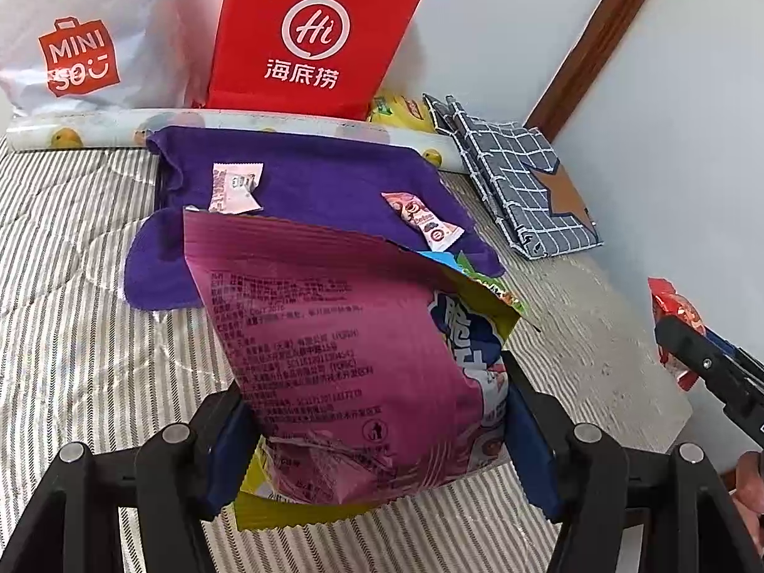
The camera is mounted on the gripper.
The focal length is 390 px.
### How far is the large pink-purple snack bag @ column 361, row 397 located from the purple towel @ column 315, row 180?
Close to 38.3 centimetres.

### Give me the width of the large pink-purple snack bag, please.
Best guess: 5.8 centimetres.

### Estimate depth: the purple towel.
The camera is 43.9 centimetres from the purple towel.

